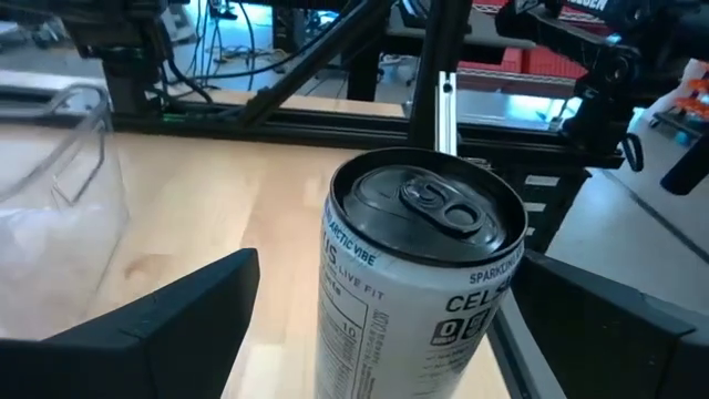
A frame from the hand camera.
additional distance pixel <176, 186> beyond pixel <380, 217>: 10.8 in
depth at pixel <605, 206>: 81.3 in
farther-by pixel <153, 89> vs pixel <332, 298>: 13.4 in
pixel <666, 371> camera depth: 2.4 in
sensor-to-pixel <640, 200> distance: 85.3 in
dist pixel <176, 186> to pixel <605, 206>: 92.6 in
